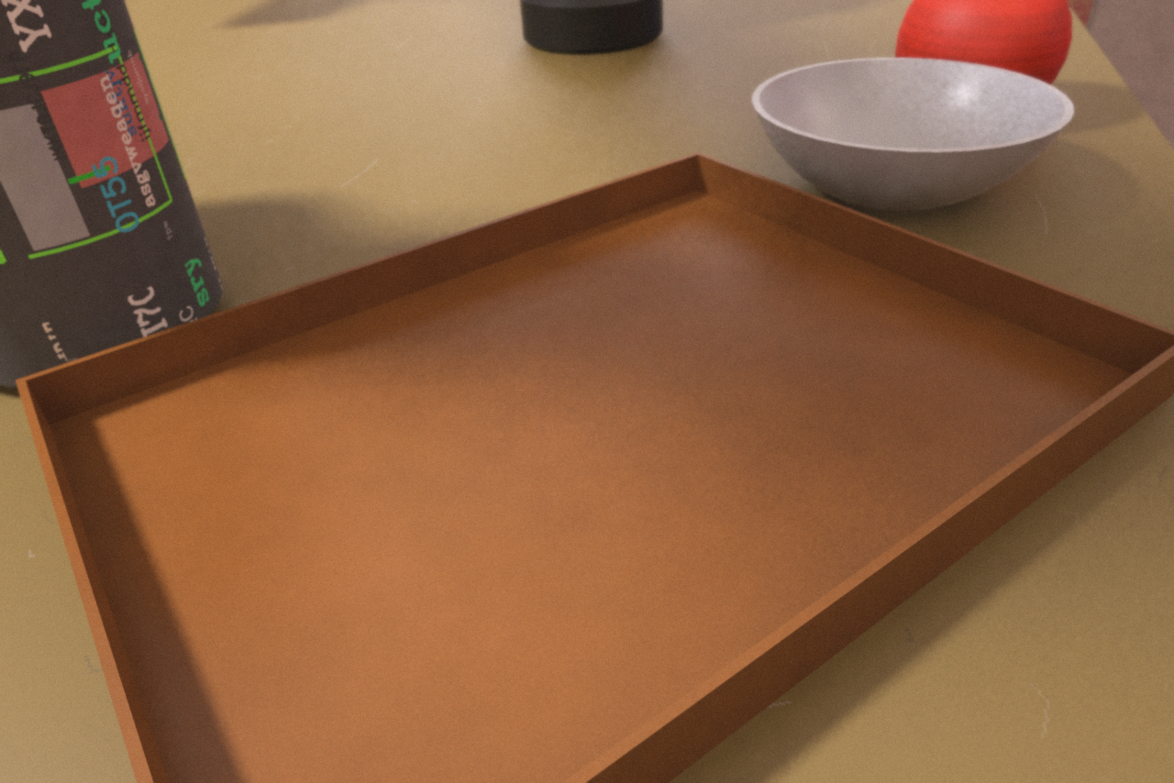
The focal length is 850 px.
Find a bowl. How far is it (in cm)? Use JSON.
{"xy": [908, 120], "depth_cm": 39.8}
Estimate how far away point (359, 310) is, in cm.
29.9
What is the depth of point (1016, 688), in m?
0.17
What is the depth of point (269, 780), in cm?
15.8
